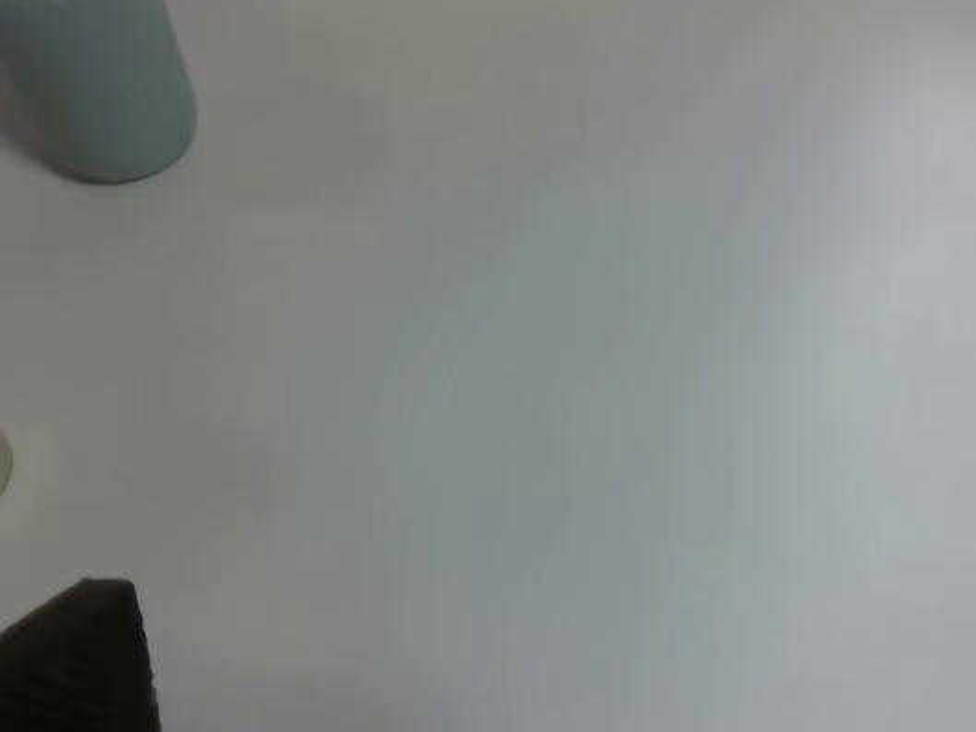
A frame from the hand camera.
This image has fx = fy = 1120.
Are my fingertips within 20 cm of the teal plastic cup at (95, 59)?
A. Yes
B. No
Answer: B.
